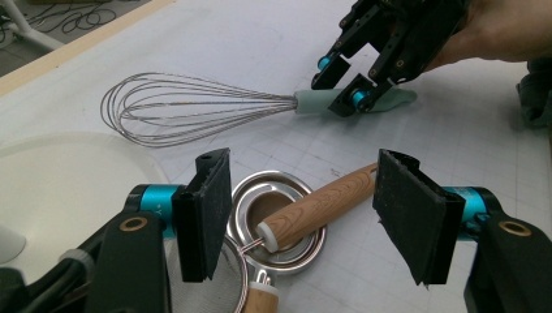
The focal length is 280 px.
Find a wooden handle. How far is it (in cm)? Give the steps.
Pixel: (264, 298)
Endpoints: (248, 297), (277, 297)
Span in pixels = 277 - 248 = 29 px
Physical span ~ 1.7 cm
Depth = focal length * physical span / span in pixels = 280 * 1.7 / 29 = 16.4 cm
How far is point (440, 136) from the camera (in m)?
0.27
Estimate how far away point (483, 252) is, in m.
0.06
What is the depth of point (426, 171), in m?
0.24
